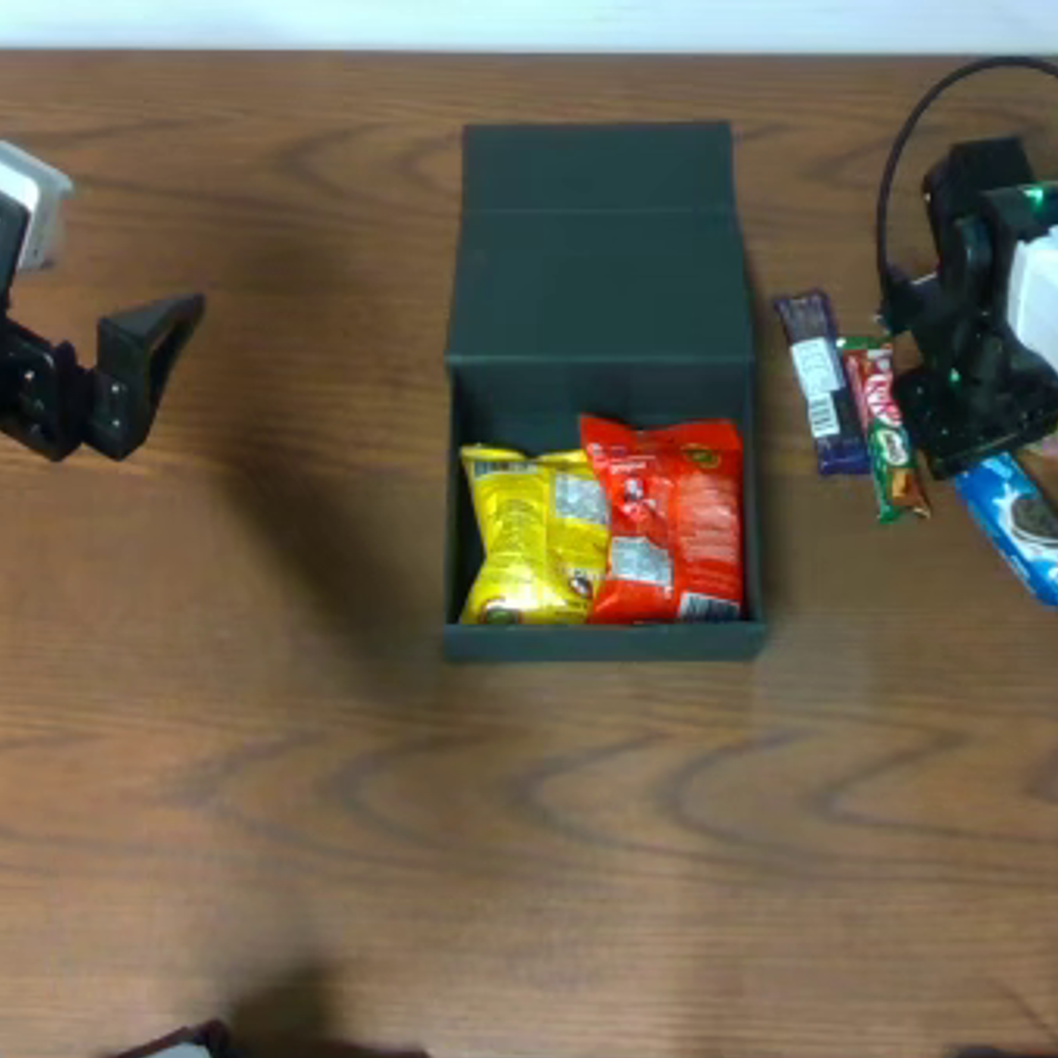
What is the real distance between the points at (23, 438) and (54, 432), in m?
0.025
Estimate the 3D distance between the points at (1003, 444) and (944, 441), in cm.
3.8
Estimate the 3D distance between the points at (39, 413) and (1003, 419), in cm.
53.1
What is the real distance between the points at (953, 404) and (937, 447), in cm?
2.8
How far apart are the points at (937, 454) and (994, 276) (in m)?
0.162
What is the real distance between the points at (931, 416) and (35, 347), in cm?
51.2
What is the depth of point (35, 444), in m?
0.634
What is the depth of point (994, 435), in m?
0.865
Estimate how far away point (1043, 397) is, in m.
0.871
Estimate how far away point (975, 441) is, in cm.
86.4
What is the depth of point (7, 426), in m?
0.635
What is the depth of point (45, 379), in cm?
60.0
